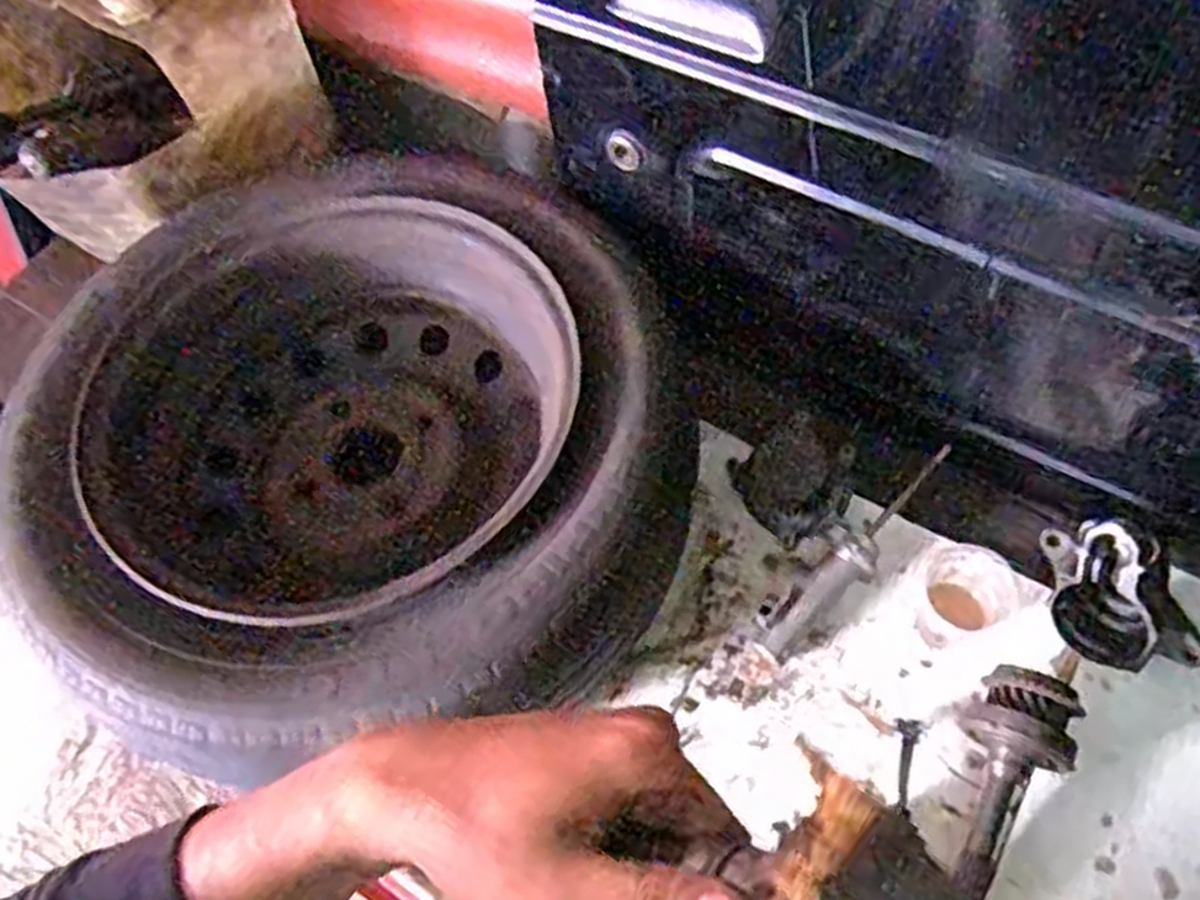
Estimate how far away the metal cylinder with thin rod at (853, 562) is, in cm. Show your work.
Opposite edges: (757, 640), (949, 452)
Real span ≈ 22.0 cm
Span in the image = sqrt((949 - 757)^2 + (640 - 452)^2) = 269 px
Focal length ≈ 980 px
Depth = focal length * real span / span in the image = 980 * 22.0 / 269 = 80.1 cm
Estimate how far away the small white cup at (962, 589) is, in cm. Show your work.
Opposite edges: (925, 595), (1022, 595)
Real span ≈ 7.7 cm
Span in the image = 1022 - 925 = 97 px
Depth = focal length * real span / span in the image = 980 * 7.7 / 97 = 77.8 cm
